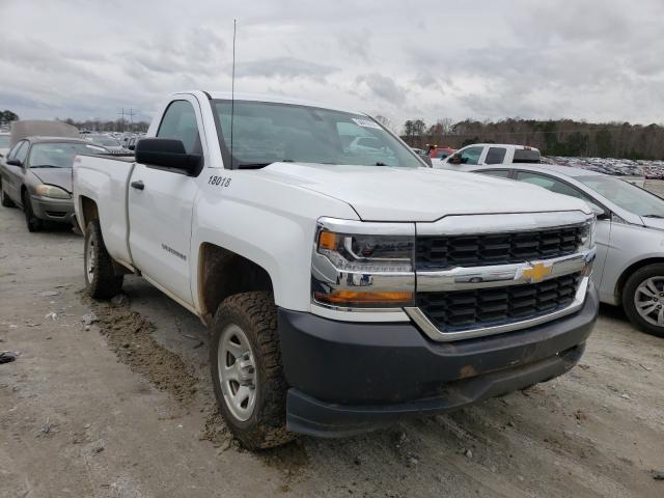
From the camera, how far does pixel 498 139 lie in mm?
63344

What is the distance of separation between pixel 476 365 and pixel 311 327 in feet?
2.48

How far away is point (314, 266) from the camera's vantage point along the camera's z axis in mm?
2268

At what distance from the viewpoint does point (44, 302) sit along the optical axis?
5.49 m

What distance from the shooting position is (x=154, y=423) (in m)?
3.22

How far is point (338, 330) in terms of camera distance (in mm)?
2213

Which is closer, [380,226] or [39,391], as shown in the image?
[380,226]

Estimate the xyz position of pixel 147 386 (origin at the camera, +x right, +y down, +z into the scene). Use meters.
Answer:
(-1.27, 0.95, 3.72)

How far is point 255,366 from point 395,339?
2.64ft

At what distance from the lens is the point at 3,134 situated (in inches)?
734

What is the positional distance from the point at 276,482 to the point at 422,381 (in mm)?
995

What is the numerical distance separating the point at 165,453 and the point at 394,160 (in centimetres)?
254

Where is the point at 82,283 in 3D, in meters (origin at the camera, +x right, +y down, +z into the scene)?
(-2.90, 0.40, 6.27)

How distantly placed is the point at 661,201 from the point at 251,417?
576cm

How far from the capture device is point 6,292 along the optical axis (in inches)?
229

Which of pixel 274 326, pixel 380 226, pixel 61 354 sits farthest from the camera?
pixel 61 354

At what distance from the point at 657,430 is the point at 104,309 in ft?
15.5

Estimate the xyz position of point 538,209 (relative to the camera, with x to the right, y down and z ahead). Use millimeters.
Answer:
(1029, -199, 2688)

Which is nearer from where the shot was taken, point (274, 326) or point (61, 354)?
point (274, 326)

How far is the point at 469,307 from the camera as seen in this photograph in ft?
7.96

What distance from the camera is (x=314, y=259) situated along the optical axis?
2.27 metres

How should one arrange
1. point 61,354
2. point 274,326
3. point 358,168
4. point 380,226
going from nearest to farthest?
point 380,226 < point 274,326 < point 358,168 < point 61,354

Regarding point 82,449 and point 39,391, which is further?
point 39,391
